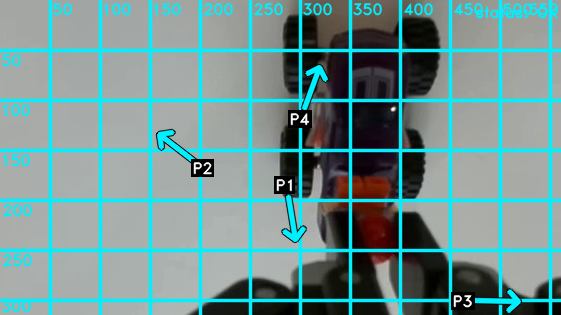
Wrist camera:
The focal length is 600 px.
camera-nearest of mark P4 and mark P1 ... mark P4
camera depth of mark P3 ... 12.4 cm
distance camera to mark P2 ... 23.6 cm
